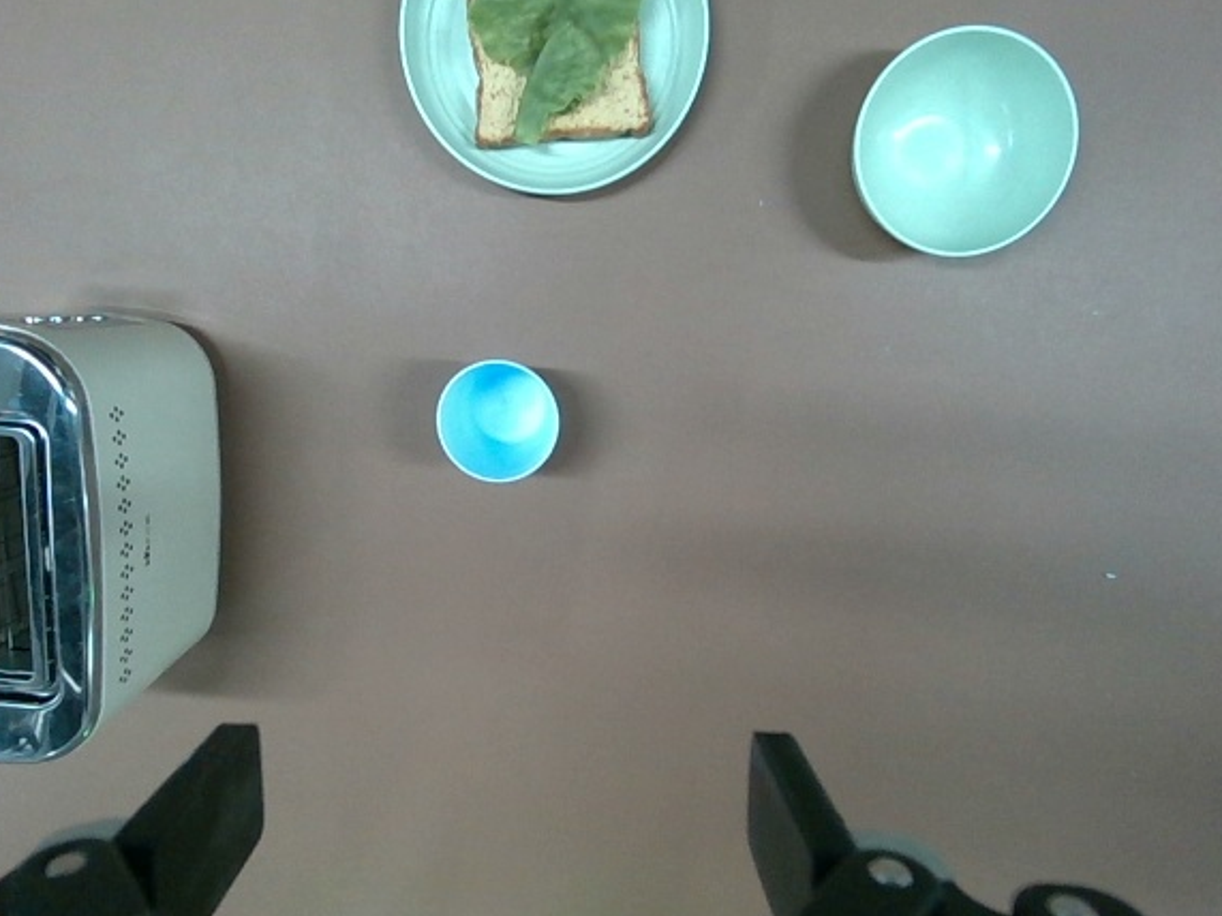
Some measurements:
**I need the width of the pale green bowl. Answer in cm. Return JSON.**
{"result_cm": 13.1}

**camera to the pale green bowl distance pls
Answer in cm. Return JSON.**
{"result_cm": 53.8}

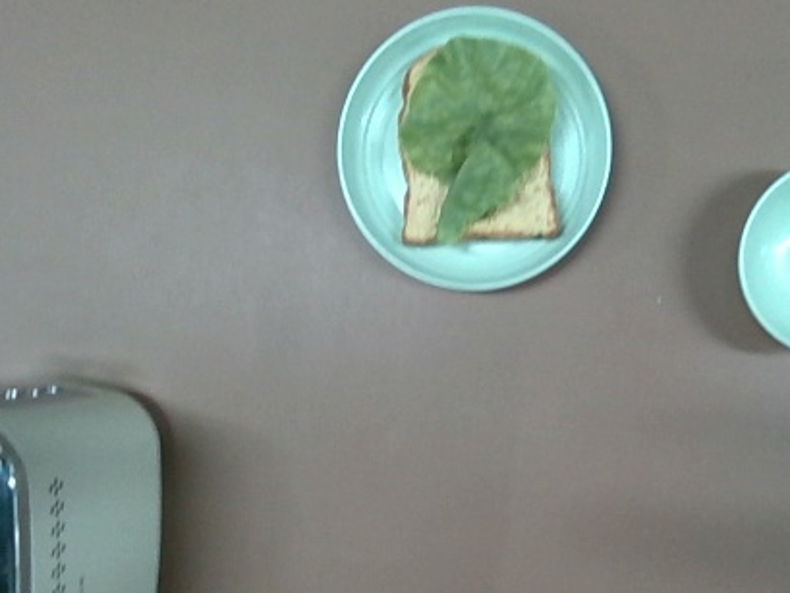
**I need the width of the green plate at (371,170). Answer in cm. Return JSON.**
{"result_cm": 19.9}

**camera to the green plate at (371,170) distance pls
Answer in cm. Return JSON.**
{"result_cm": 55.6}

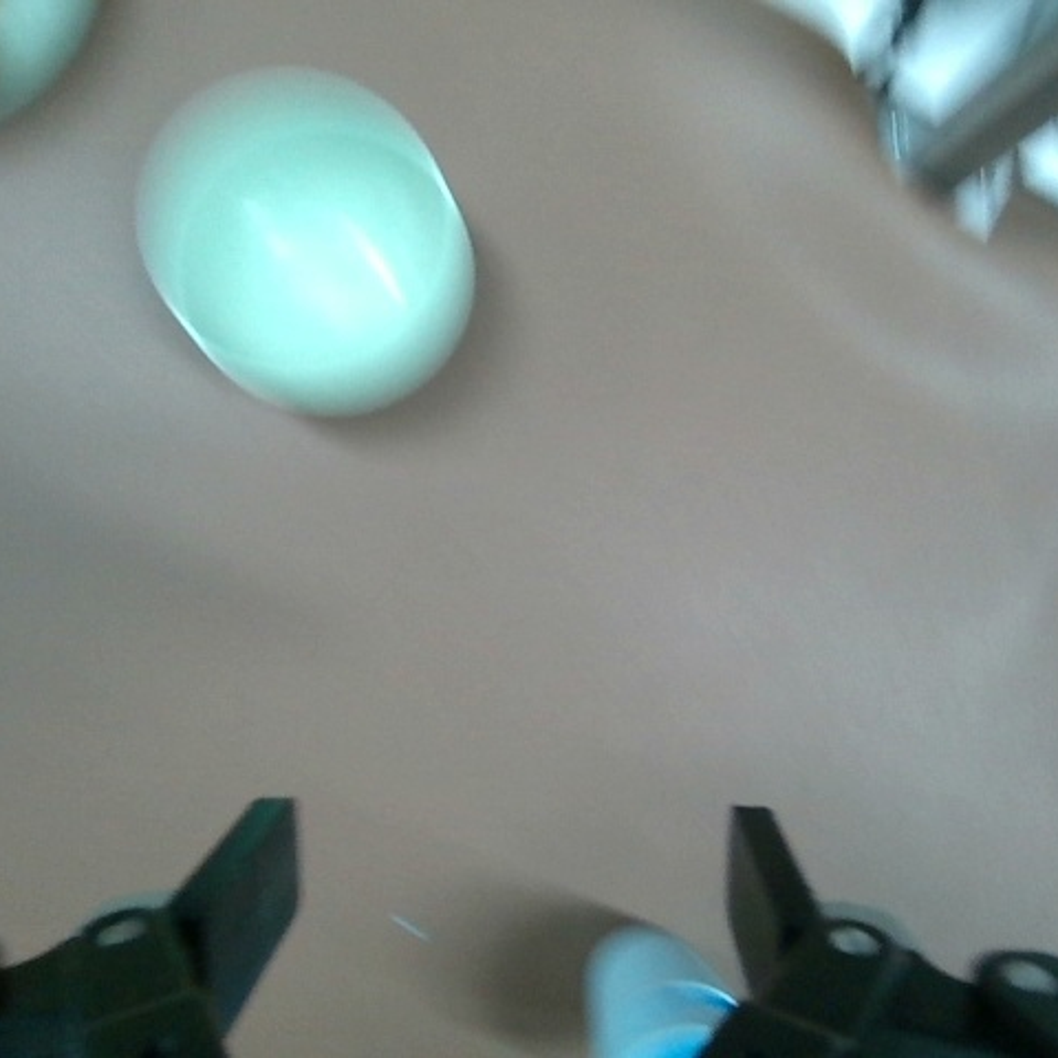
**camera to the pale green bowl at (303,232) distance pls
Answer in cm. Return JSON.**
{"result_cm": 42.2}

